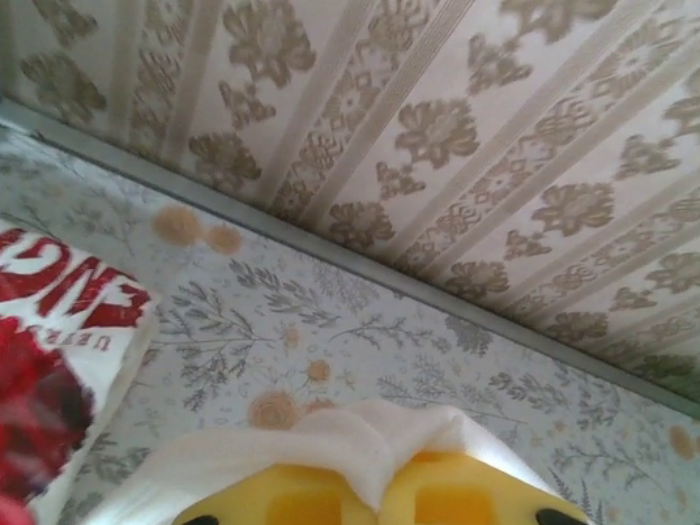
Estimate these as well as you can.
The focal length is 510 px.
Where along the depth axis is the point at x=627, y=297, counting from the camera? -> 51.1 cm
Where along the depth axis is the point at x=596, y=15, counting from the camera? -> 30.1 cm
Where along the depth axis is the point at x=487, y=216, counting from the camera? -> 45.8 cm
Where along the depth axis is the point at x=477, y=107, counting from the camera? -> 37.0 cm
